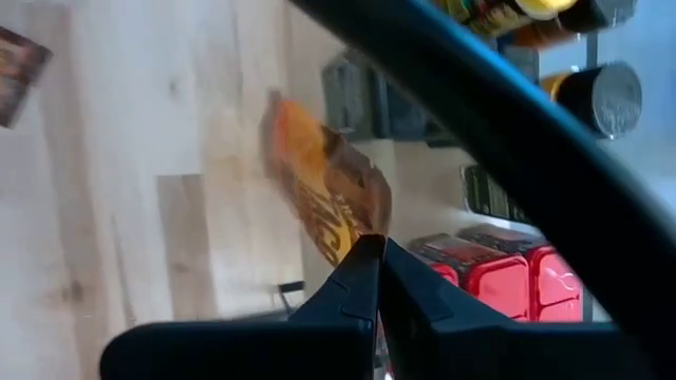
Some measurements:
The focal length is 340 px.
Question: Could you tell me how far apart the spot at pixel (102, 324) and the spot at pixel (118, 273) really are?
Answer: 5 cm.

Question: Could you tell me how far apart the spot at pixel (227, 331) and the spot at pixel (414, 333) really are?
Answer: 4 cm.

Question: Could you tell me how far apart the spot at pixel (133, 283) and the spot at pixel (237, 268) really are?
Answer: 10 cm.

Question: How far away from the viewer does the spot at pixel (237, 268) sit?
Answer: 38 cm.

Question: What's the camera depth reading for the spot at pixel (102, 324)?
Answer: 34 cm.

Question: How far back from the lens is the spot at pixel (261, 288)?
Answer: 39 cm.

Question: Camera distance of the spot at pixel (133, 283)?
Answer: 35 cm.

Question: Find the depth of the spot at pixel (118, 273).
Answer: 34 cm.

